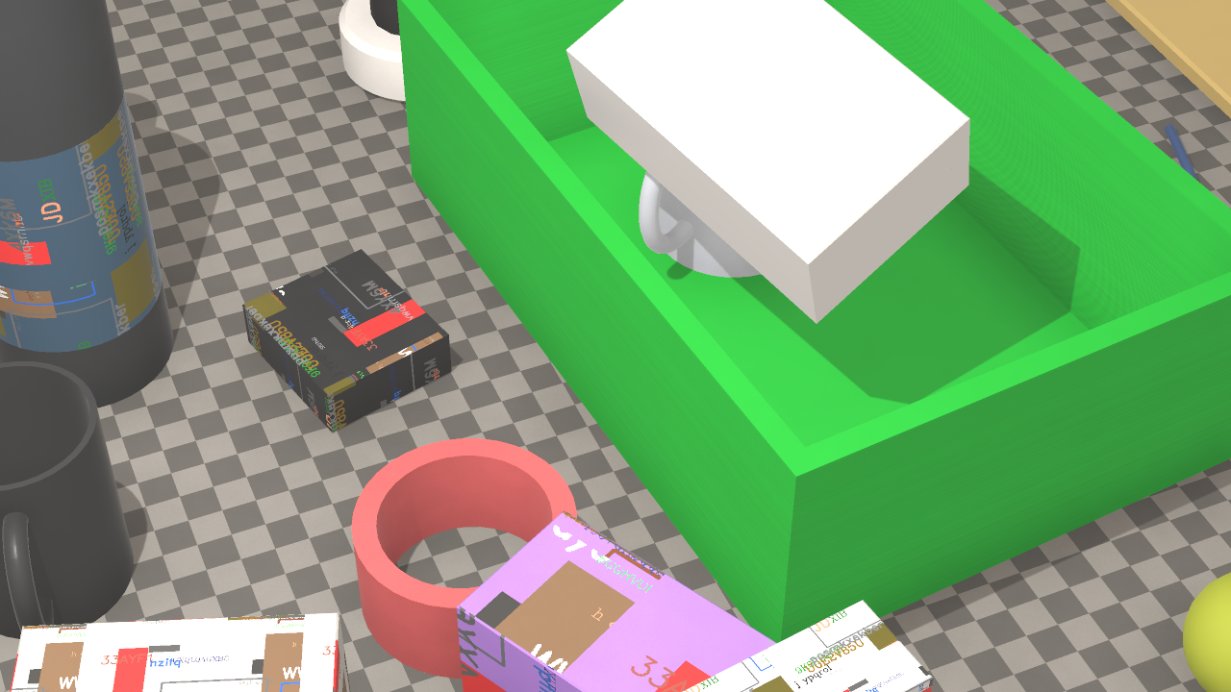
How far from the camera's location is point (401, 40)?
1063mm

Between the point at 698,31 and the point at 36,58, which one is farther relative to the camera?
the point at 698,31

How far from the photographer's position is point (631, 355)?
92.1 cm

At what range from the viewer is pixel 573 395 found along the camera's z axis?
1.01 m

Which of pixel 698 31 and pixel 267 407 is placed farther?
pixel 267 407

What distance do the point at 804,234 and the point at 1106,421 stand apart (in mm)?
157

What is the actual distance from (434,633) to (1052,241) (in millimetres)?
388

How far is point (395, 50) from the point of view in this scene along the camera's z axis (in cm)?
115.4

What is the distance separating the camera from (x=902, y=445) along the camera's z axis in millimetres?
829

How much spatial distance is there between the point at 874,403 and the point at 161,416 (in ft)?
1.14

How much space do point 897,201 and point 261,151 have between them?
40.4 cm

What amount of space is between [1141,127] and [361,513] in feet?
1.74

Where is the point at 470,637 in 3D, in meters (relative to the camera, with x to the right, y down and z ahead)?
(-0.057, 0.115, 0.808)

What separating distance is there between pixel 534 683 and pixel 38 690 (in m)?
0.19

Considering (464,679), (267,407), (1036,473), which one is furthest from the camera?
(267,407)

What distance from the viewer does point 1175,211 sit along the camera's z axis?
0.94 metres

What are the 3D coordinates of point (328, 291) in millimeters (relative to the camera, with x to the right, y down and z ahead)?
(-143, -27, 1020)

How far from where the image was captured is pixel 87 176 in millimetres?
912

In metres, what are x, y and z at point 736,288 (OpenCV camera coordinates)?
(0.062, -0.030, 1.058)

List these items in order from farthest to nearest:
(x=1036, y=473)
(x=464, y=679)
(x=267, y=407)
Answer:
(x=267, y=407) > (x=1036, y=473) > (x=464, y=679)

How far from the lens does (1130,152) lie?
0.96m

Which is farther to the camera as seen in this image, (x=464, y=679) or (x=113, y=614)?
(x=113, y=614)

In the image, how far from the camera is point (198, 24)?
1.23 metres
